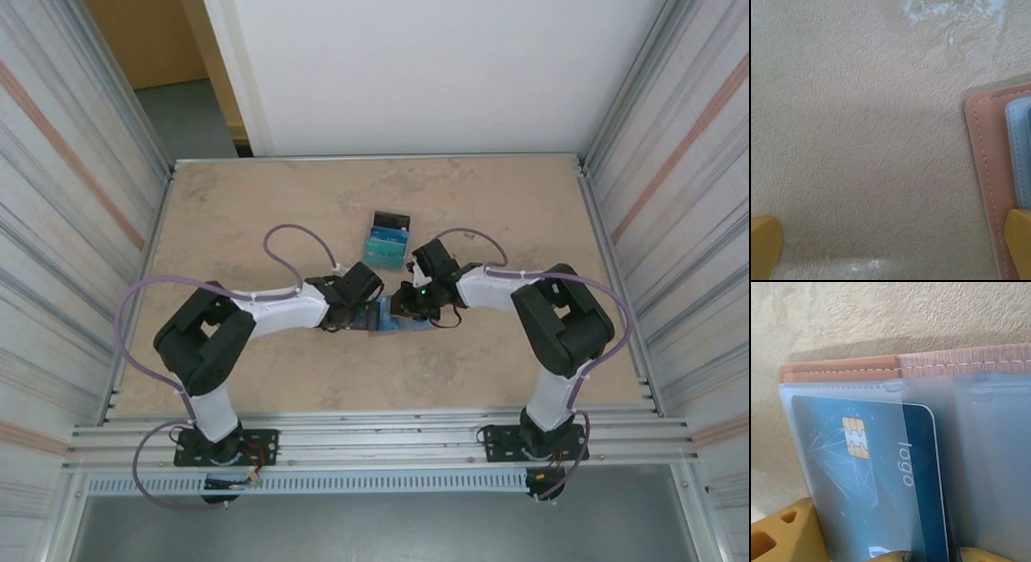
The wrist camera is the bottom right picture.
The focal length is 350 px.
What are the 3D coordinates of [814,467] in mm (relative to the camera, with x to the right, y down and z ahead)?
(-23, 14, 113)

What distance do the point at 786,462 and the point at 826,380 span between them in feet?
0.171

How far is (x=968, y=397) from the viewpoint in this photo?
0.245ft

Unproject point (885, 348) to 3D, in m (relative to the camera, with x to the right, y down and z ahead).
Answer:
(-0.001, -0.019, 0.096)

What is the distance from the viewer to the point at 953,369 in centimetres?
8.2

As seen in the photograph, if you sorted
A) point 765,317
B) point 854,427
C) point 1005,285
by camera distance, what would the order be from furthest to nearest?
1. point 765,317
2. point 854,427
3. point 1005,285

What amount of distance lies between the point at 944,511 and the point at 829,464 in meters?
0.040

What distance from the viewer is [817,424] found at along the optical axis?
0.104m

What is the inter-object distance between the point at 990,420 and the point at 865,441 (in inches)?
1.37

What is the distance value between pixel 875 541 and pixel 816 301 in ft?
0.242

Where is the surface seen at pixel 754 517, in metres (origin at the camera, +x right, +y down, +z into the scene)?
(-0.070, 0.050, 0.189)

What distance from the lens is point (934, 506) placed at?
0.083 meters

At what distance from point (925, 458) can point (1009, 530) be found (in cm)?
2.5

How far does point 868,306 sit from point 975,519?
6.2 cm

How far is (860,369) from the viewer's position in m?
0.102

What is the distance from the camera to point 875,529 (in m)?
0.100

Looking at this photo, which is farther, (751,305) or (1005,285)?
(751,305)

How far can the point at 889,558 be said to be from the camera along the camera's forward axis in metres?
0.083

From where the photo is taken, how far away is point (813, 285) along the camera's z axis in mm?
110

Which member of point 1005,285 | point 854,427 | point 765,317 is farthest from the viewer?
point 765,317

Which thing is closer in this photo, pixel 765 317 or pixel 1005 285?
pixel 1005 285

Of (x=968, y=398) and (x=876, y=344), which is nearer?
(x=968, y=398)

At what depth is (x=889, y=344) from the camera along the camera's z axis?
94mm
